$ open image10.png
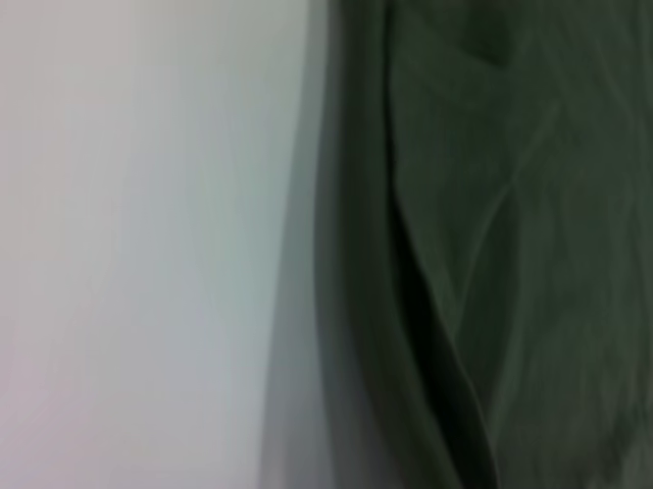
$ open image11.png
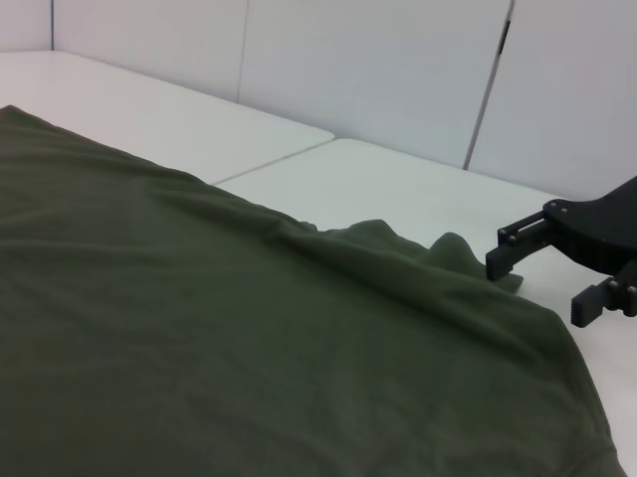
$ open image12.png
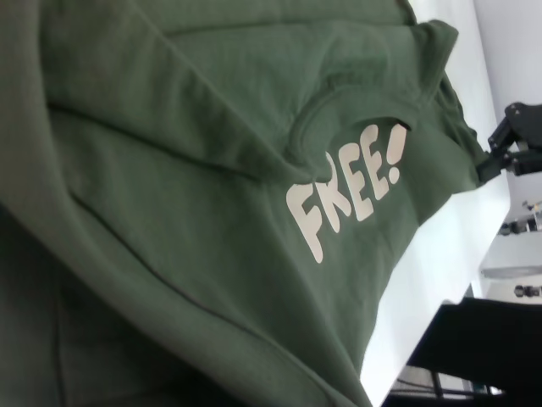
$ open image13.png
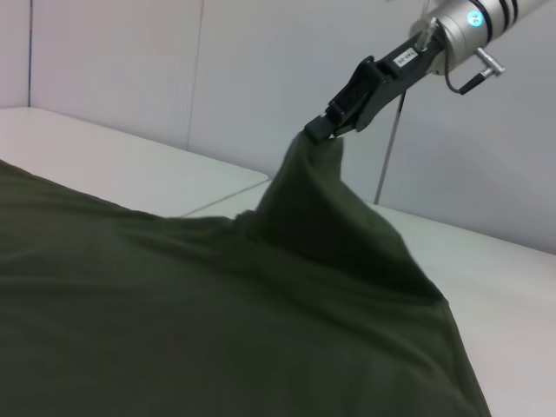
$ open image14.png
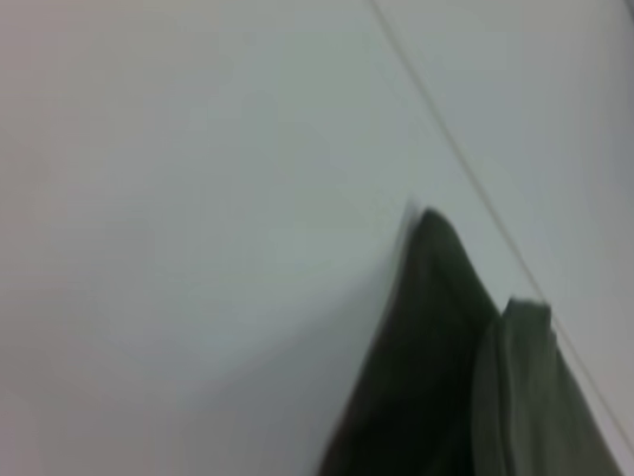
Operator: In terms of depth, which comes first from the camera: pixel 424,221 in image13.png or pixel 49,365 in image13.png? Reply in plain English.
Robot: Pixel 49,365 in image13.png is closer.
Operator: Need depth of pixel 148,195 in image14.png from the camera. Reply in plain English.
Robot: Pixel 148,195 in image14.png sits about 19.7cm away.
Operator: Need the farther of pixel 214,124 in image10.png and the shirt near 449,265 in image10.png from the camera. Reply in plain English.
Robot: I think the shirt near 449,265 in image10.png.
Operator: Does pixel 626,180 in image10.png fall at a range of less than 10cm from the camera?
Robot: nope
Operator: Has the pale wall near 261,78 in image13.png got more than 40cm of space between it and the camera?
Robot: yep
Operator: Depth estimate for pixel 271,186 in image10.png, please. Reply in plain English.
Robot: I'd say 17.9cm.
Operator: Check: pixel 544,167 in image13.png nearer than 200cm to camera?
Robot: yep
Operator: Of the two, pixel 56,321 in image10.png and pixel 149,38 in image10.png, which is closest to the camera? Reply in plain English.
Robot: Pixel 56,321 in image10.png is closer.
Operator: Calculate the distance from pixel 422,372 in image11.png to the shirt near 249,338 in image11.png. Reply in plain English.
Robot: ~10.7cm
